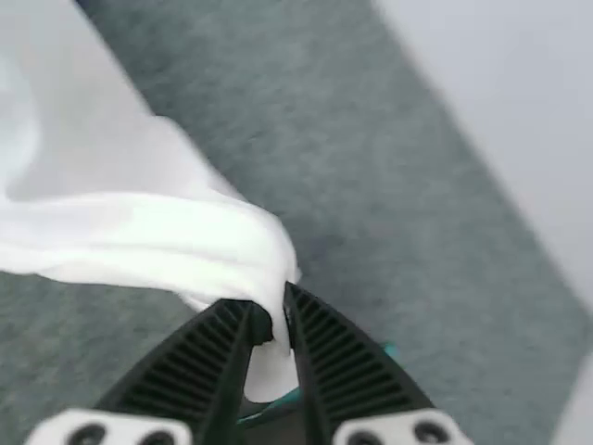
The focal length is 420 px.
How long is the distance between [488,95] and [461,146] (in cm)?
5.8

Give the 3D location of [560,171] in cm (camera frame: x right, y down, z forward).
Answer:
(26.1, -5.3, 43.1)

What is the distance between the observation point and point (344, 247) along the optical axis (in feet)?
1.244

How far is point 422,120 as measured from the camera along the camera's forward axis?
0.429 m

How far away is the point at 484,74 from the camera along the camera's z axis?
0.412m

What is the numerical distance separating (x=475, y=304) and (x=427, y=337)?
0.245 ft

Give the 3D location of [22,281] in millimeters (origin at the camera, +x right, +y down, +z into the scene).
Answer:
(-181, 37, 268)

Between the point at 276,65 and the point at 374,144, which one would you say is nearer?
the point at 276,65

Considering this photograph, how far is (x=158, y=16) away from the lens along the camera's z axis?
313 mm

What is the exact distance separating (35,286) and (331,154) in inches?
9.73

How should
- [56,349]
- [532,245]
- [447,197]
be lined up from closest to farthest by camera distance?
[56,349] → [447,197] → [532,245]

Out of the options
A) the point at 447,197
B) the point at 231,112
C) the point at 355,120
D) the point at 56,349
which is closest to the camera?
the point at 56,349

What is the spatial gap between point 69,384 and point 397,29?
1.360 feet

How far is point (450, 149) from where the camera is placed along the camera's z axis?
0.446 m

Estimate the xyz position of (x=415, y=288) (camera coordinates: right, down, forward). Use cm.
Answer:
(10.9, 6.5, 41.6)

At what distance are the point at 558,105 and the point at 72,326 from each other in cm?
44.0

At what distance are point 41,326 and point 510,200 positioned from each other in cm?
47.1

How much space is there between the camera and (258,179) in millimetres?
345

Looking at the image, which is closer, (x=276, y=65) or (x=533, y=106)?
(x=276, y=65)

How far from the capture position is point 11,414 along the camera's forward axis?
0.261 m

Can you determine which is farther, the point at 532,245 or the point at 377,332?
the point at 532,245

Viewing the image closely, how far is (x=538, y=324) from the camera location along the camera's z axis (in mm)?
499

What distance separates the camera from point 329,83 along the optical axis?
379 mm
